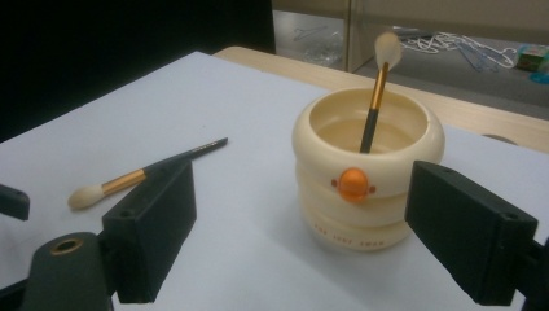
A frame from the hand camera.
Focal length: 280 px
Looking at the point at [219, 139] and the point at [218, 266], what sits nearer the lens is the point at [218, 266].
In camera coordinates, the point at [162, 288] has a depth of 22 centimeters.
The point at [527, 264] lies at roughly 6 centimeters from the camera.
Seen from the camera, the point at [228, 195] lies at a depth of 29 centimeters.
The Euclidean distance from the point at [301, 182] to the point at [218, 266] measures 10 centimeters.
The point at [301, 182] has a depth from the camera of 22 centimeters.
